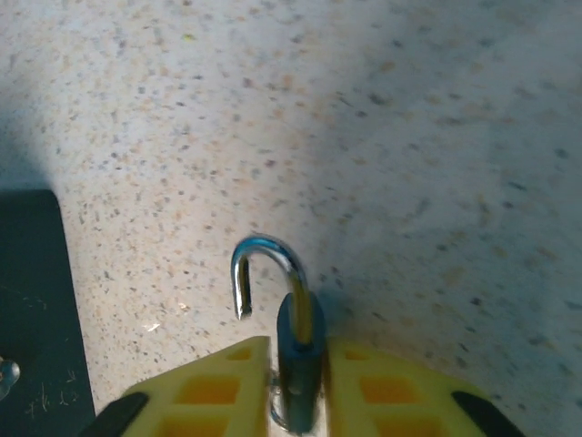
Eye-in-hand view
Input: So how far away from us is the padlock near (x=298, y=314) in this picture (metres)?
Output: around 0.082m
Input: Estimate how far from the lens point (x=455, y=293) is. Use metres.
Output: around 0.081m
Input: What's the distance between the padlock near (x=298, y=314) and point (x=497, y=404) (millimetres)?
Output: around 50mm
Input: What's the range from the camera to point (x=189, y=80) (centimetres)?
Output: around 11.8cm
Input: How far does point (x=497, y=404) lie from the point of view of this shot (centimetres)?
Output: around 8.0cm
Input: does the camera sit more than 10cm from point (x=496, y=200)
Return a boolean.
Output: false
